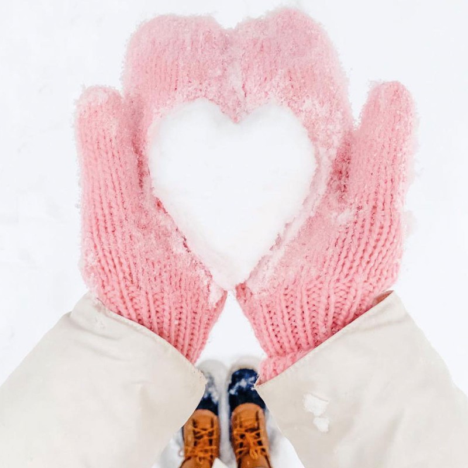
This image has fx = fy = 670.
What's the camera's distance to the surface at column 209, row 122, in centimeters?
It's roughly 45.9 centimeters from the lens.
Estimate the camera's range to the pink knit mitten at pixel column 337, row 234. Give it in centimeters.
About 44.1 centimeters.
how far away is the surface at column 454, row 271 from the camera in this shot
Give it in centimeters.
Approximately 57.8 centimeters.
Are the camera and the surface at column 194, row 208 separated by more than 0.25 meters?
yes
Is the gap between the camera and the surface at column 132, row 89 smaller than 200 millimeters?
no
